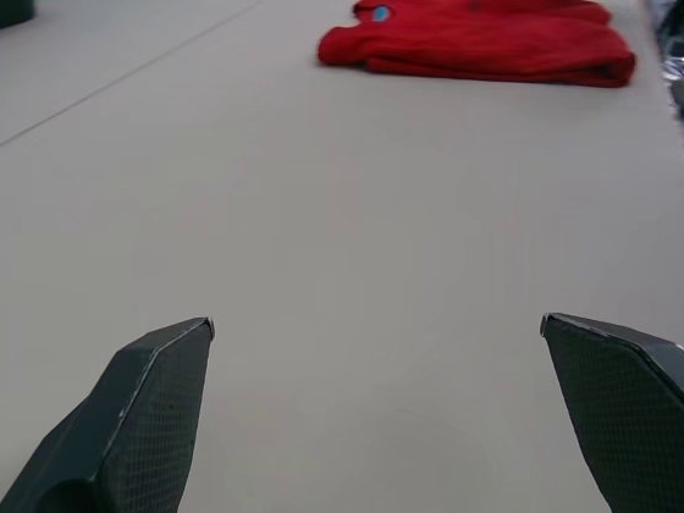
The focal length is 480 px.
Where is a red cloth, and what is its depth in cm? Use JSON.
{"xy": [560, 42], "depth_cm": 35.2}
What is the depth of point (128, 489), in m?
0.06
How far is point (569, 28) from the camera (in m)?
0.36
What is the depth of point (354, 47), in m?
0.39
